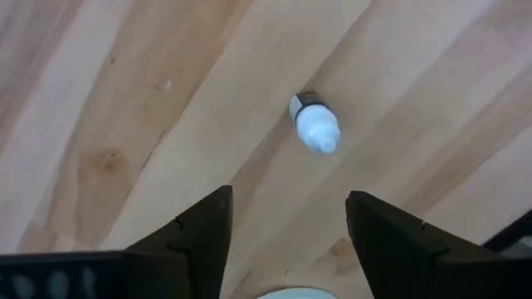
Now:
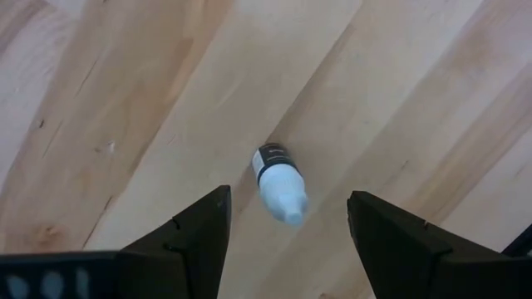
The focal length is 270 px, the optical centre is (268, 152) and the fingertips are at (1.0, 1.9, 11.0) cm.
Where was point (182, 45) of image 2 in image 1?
out of view
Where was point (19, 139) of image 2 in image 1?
[95, 72]
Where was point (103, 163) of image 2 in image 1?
[160, 99]
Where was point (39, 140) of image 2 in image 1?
[110, 74]
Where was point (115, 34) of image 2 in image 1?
out of view
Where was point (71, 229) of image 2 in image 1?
[130, 158]
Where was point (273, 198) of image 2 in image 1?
[309, 131]
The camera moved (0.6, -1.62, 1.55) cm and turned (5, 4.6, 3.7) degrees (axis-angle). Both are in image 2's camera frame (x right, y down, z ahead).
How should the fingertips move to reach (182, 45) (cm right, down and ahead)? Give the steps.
Same point in image 1: out of view, so can't triangulate
Estimated depth ≈ 10.8 cm
Right of the camera = (x − centre x) × depth / focal length = (182 − 268) × 10.8 / 270 = -3.4 cm
Down from the camera = (y − centre y) × depth / focal length = (45 − 152) × 10.8 / 270 = -4.3 cm
From the fingertips = (right, down, depth) − fingertips = (-3.4, -4.3, 10.8) − (1.0, 1.9, 11.0) = (-4.4, -6.2, -0.2) cm
Is that point where the fingertips would close? no
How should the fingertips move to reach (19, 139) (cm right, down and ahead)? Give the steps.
Same point in image 1: (95, 72)
Lens distortion: small
Without the rotation = (95, 72) rotated by (-5, -4.6, -3.7) degrees = (62, 106)
Disparity in x = 62 − 19 = 43 px
Pixels from centre = 62 − 268 = -206 px
Depth = (focal length × move right − pixels from centre × move ahead) / disparity = (270 × 0.6 − (-206) × 1.55) / 43 = (162 − (-319.3)) / 43 = 481.3 / 43 = 11.2 cm
Right of the camera ≈ -10.5 cm
Down from the camera ≈ -0.5 cm
From the fingertips = (right, down, depth) − fingertips = (-10.5, -0.5, 11.2) − (1.0, 1.9, 11.0) = (-11.5, -2.4, 0.2) cm
Is that point where the fingertips would close? no
